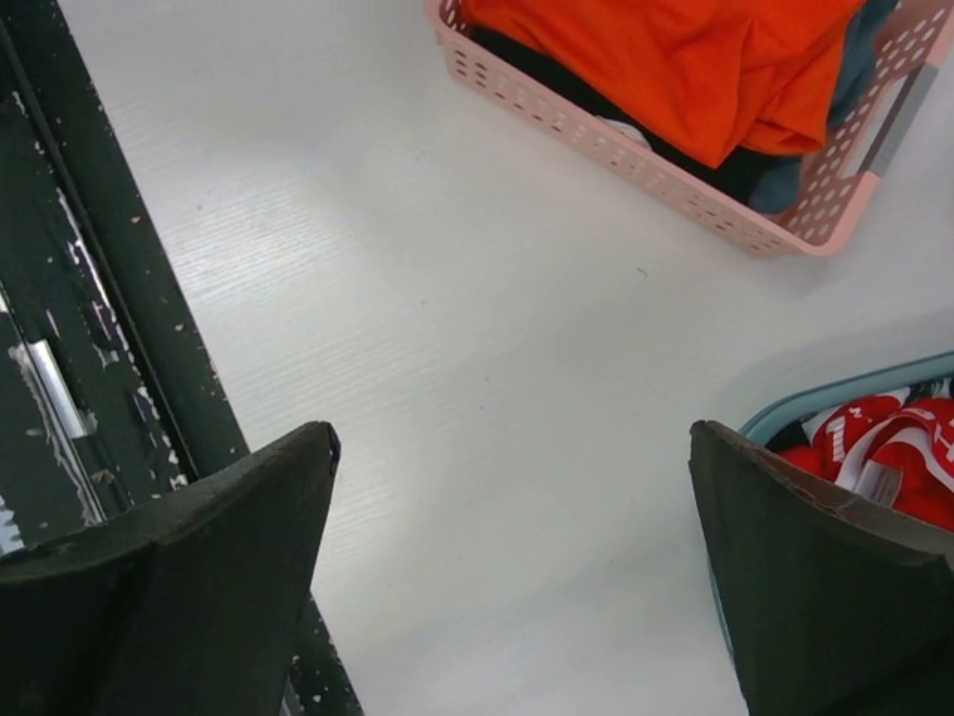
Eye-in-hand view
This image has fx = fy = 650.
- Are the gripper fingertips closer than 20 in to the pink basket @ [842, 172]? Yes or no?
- yes
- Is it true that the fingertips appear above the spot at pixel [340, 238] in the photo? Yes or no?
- no
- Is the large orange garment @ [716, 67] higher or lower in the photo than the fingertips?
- higher
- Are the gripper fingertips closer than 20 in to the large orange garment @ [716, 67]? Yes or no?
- yes
